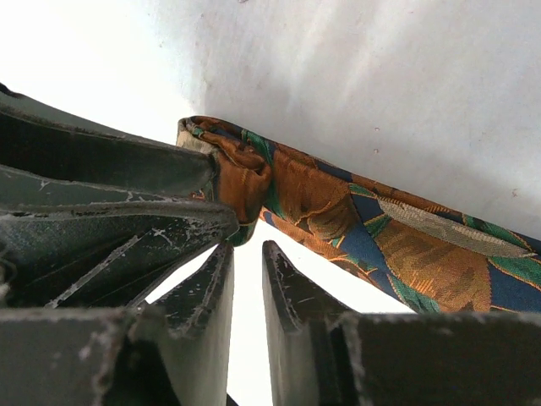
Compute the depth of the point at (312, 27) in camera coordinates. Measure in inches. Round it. 5 in
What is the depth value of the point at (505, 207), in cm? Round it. 12 cm
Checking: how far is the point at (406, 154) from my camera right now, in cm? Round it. 13 cm
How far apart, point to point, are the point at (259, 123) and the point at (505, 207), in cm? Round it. 10 cm
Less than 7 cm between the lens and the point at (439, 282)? no
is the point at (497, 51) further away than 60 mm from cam yes
